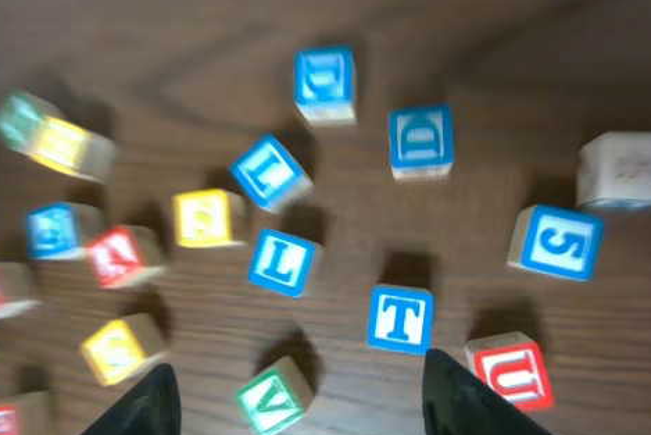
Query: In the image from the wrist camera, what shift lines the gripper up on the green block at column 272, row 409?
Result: left 0.009 m; down 0.113 m
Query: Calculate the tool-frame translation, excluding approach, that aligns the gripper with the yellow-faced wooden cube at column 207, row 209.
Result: left 0.047 m; down 0.023 m
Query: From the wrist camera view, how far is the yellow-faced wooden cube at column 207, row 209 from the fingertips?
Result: 0.174 m
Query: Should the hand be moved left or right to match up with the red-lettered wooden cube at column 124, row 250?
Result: left
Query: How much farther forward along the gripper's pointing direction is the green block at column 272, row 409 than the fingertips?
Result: 0.107 m
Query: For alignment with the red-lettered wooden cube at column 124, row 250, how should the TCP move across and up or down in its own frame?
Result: left 0.099 m; down 0.050 m
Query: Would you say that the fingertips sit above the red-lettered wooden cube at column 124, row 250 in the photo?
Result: no
